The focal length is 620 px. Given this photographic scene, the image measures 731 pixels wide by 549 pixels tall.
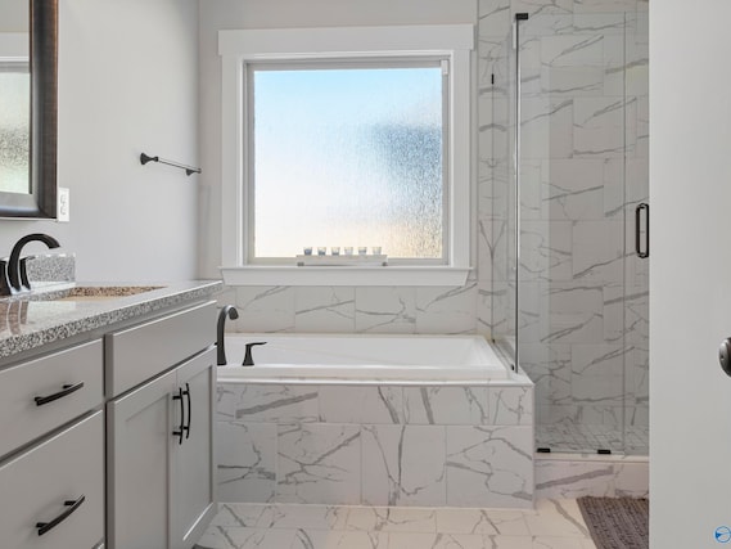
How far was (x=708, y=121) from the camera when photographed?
102 centimetres

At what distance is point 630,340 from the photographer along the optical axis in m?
2.88

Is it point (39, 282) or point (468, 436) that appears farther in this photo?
point (468, 436)

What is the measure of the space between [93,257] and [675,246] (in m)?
2.06

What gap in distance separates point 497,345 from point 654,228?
2.00m

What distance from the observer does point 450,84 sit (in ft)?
11.3

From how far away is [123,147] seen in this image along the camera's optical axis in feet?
8.56

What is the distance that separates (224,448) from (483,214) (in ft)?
6.04

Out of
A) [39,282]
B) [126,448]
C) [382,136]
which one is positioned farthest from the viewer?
[382,136]

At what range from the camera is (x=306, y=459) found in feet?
7.87

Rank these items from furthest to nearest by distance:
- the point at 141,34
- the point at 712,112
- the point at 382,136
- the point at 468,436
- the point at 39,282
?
the point at 382,136 → the point at 141,34 → the point at 468,436 → the point at 39,282 → the point at 712,112

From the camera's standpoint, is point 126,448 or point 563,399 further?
point 563,399

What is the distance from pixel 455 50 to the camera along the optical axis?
3.36 metres

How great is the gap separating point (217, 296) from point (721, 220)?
113 inches

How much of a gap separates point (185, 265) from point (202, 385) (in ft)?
5.14

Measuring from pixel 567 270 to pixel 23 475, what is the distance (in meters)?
2.50

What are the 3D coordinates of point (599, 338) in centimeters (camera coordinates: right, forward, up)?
(110, 292, -30)

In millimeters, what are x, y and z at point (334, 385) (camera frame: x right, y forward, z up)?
(-119, 2393, -427)

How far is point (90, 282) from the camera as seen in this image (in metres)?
2.31

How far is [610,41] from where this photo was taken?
2.89 metres

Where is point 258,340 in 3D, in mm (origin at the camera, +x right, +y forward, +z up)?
(-572, 3326, -352)

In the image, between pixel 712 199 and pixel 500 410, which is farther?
pixel 500 410

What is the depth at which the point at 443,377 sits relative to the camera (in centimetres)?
243
